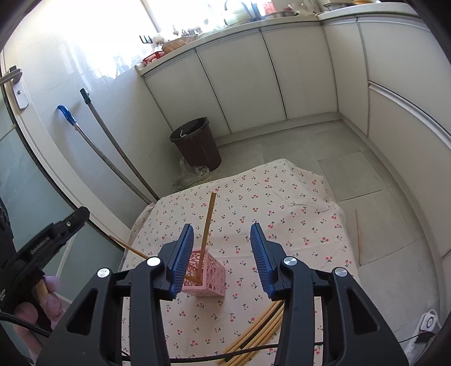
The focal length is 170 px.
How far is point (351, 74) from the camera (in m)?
0.577
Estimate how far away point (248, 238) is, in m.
0.373
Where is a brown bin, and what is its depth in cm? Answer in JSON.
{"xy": [193, 137], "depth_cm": 91.3}
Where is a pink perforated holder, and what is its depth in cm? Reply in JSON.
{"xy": [213, 276], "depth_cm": 28.0}
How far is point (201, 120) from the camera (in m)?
1.055
